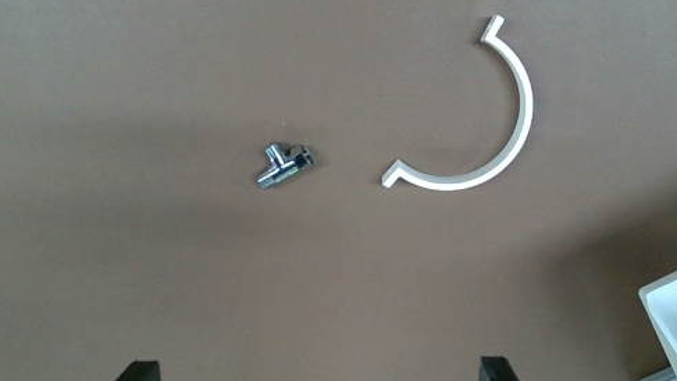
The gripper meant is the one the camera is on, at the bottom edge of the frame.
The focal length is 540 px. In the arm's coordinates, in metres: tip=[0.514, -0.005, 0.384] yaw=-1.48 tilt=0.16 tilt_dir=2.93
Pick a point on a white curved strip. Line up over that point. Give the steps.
White curved strip: at (401, 171)
Spot straight below the gripper: (364, 138)
Error right in the image ≈ 0.035 m
Error up in the image ≈ -0.030 m
Image right, in the arm's axes = (cos(yaw), sin(yaw)) = (cos(-1.48), sin(-1.48)) = (0.091, -0.996)
Image up, in the arm's axes = (-sin(yaw), cos(yaw)) = (0.996, 0.091)
Move = error right · image right + error up · image up = 0.035 · (0.091, -0.996) + (-0.030) · (0.996, 0.091) = (-0.027, -0.038) m
New position = tip + move = (0.514, -0.005) + (-0.027, -0.038) = (0.487, -0.043) m
Distance to move = √((-0.027)² + (-0.038)²) = 0.047 m
Lined up before moving (within 0.02 m)? 0.047 ≥ 0.02, so no
